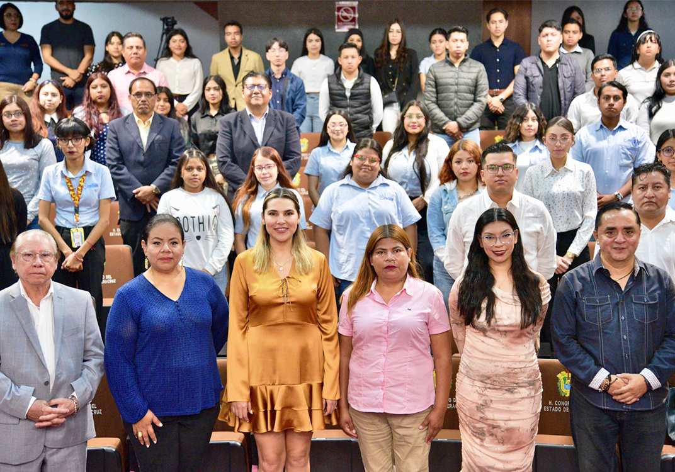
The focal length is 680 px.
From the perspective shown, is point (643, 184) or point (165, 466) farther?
point (643, 184)

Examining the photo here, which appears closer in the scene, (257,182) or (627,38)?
(257,182)

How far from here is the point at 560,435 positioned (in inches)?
119

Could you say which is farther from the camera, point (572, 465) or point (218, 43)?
point (218, 43)

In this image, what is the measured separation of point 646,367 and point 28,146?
11.7ft

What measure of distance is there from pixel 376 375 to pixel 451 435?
62cm

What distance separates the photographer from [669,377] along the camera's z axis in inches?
98.2

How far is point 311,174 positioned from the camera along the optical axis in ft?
15.1

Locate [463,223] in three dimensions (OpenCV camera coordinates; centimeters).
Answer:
(60, -6, 325)

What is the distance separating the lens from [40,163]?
4156 mm

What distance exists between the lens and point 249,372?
2.57 m

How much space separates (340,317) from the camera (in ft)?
8.75

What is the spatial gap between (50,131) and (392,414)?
3563mm

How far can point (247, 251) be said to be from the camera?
265cm

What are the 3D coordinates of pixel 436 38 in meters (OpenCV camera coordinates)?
(0.92, -1.82, 6.27)

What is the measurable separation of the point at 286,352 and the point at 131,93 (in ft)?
8.13

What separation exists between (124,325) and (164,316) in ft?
0.46

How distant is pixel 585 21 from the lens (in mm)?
7613

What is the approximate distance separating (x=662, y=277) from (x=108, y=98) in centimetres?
391

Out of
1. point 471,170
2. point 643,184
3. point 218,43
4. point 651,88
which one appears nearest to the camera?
point 643,184

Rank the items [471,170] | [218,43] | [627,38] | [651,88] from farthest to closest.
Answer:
[218,43] → [627,38] → [651,88] → [471,170]

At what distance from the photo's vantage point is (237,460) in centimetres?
292

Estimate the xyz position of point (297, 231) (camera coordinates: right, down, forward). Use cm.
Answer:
(-16, -2, 272)
